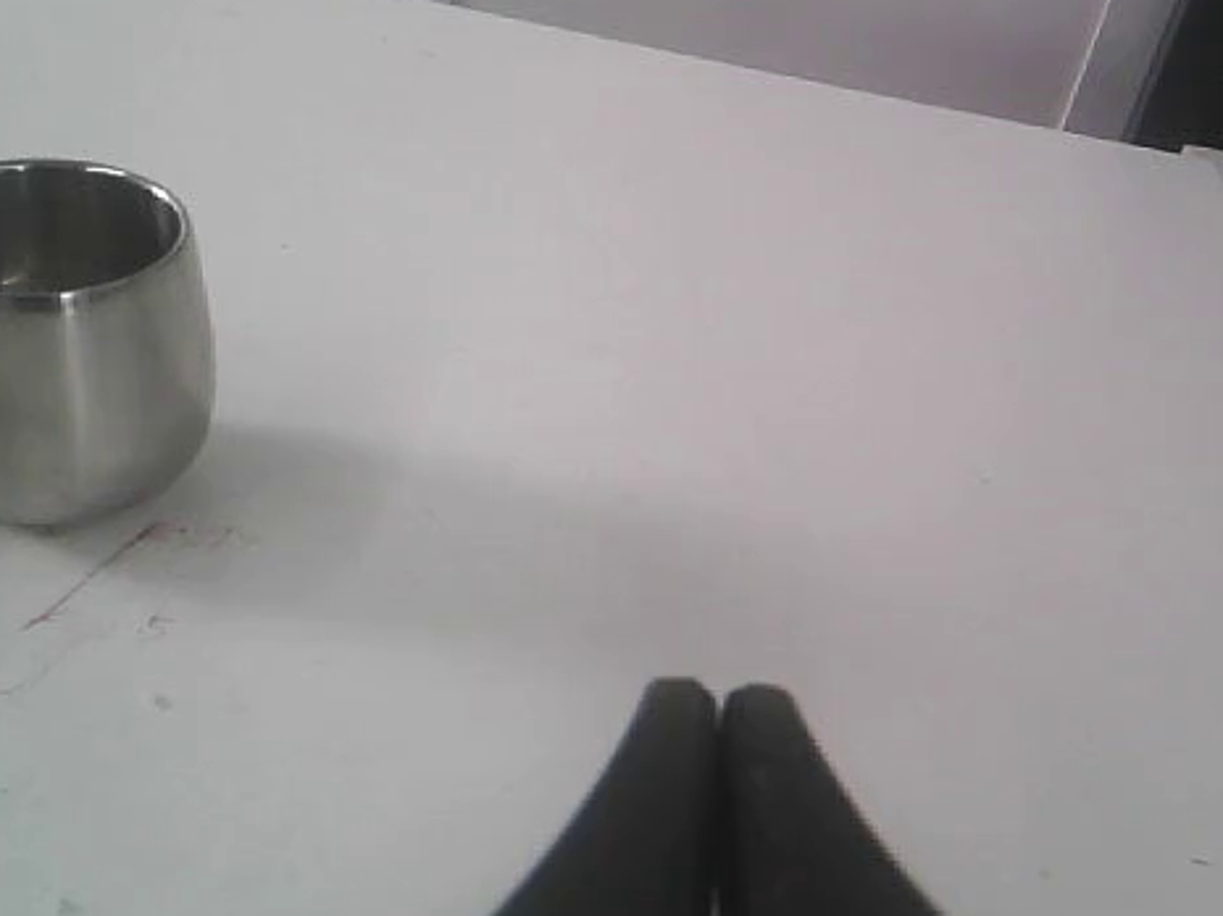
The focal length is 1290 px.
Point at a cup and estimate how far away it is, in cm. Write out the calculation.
Location: (48, 348)
Endpoints: (47, 161), (47, 522)
Span in pixels = 522 − 161 = 361 px
True span ≈ 9.7 cm
Distance = focal length × true span ÷ span in pixels = 1290 × 9.7 ÷ 361 = 34.7 cm
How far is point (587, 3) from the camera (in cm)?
83.0
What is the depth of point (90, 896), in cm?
27.9
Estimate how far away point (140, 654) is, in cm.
33.3
